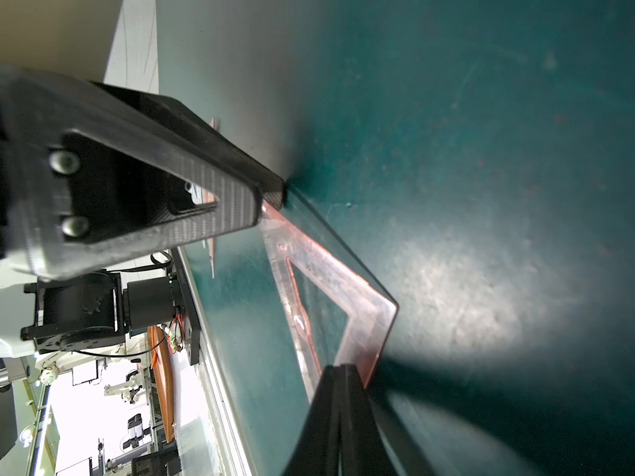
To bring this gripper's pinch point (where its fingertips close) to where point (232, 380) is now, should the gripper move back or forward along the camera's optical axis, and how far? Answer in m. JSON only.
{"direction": "forward", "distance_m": 0.141}

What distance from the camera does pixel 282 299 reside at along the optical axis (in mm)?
149

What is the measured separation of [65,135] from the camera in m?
0.09

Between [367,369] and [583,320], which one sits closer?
[583,320]

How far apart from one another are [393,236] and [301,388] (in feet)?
0.31

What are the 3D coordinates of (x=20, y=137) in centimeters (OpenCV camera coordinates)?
(-8.6, -2.7, 8.2)

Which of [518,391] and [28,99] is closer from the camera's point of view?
[518,391]

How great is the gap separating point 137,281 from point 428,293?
1.391 ft

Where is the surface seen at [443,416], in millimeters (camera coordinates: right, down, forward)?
(36, 47, 74)

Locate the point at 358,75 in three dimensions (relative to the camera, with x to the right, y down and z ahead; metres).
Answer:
(0.014, -0.052, 0.090)

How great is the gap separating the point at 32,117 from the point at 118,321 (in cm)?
35.2

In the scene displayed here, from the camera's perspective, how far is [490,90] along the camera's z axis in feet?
0.19

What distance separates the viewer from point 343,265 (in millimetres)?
105

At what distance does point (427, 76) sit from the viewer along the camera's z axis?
6.9cm

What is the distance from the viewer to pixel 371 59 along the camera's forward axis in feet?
0.28

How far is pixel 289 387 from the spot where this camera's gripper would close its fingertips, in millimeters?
63

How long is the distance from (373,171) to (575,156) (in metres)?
0.05

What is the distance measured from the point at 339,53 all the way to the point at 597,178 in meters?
0.09

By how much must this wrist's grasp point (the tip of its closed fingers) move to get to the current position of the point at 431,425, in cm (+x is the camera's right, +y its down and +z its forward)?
(2.8, 0.2, -1.9)

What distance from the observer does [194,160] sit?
0.09 meters

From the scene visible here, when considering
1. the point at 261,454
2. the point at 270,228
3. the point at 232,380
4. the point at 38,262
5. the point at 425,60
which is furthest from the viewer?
the point at 232,380

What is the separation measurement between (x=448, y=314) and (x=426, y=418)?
0.106ft

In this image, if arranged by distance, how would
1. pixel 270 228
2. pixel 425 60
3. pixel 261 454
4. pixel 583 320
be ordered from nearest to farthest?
pixel 583 320 < pixel 425 60 < pixel 270 228 < pixel 261 454

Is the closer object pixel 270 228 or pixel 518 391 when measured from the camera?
pixel 518 391

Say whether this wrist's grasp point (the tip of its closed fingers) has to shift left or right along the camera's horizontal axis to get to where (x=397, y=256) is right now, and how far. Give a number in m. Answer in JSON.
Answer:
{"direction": "right", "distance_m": 0.020}

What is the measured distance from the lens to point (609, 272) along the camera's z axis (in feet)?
0.15

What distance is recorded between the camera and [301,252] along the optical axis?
0.424ft
